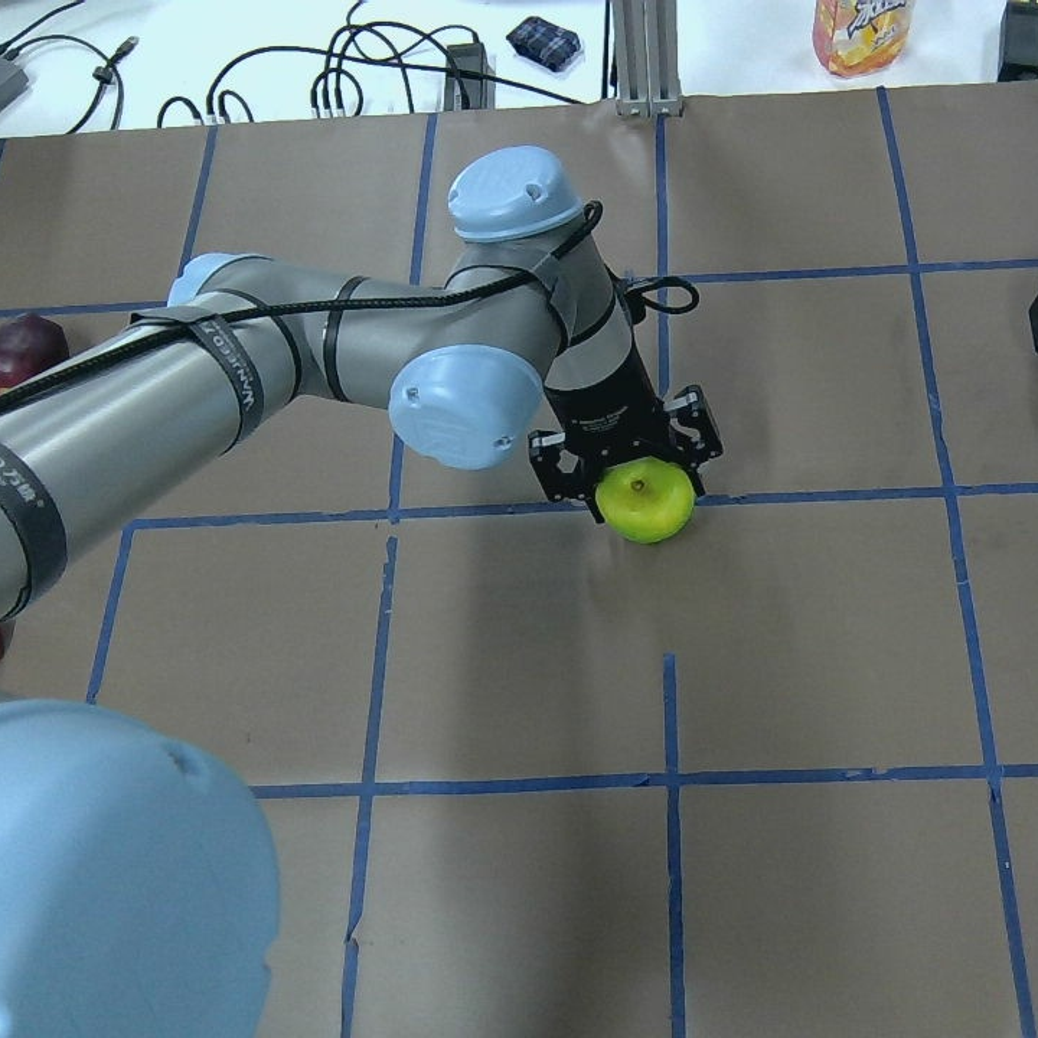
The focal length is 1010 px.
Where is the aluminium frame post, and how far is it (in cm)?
(646, 54), 99.5 cm
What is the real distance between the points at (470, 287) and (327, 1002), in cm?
52.8
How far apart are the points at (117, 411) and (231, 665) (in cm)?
44.8
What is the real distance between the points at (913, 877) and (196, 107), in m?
1.138
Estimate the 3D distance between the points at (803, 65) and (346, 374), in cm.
85.7
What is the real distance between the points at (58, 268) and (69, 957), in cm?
101.0
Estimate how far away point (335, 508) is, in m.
0.902
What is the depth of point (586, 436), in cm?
73.0
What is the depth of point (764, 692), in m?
0.807
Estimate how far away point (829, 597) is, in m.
0.838
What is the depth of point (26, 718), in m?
0.249
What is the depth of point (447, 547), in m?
0.876
